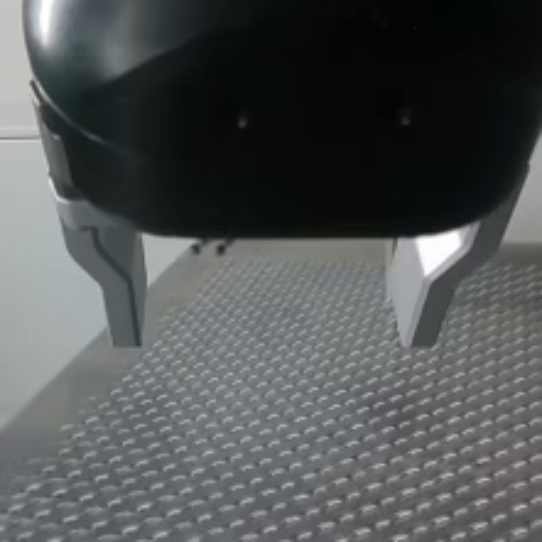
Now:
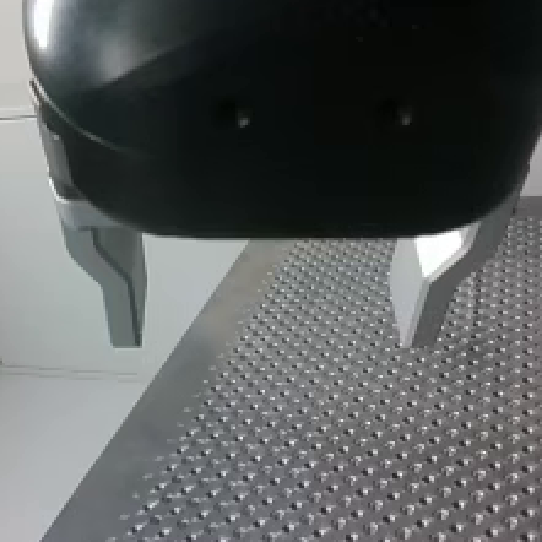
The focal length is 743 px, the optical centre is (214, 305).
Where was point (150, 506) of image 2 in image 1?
out of view
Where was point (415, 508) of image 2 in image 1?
out of view
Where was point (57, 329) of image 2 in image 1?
out of view
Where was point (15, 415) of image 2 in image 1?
out of view
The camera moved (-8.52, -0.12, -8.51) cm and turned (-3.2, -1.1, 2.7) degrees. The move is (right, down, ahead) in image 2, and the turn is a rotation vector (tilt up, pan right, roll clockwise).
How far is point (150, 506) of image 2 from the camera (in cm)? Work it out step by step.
Same point in image 1: out of view, so can't triangulate
Depth ≈ 51.5 cm
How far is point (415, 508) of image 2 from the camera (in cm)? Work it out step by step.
Same point in image 1: out of view, so can't triangulate
Depth ≈ 47.2 cm
